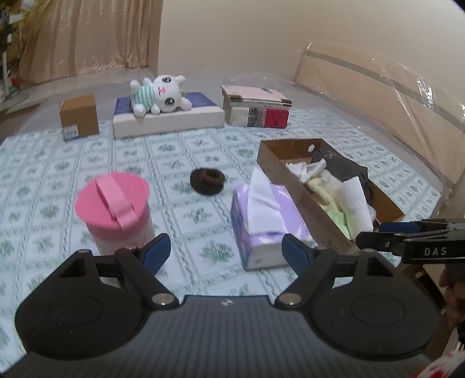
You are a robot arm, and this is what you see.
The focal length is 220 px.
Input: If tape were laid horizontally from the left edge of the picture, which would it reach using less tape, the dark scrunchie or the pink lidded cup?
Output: The pink lidded cup
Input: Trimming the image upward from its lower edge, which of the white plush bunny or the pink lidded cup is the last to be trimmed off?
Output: The white plush bunny
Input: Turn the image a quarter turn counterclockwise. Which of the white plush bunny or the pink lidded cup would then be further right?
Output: The pink lidded cup
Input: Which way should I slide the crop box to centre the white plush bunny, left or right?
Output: Left
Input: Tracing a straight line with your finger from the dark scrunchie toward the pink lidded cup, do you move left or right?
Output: Left
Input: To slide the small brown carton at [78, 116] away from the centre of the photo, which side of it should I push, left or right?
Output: Right
